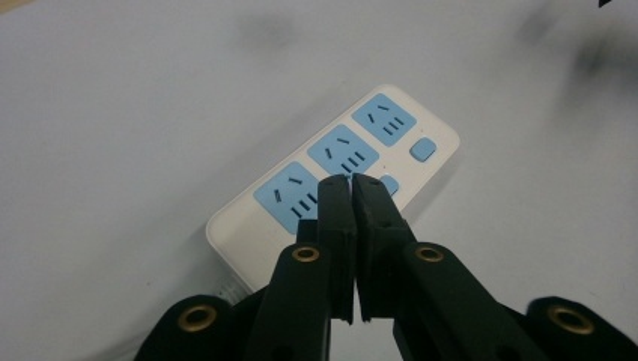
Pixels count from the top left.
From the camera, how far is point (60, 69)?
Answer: 24.0 centimeters.
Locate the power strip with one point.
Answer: (343, 149)
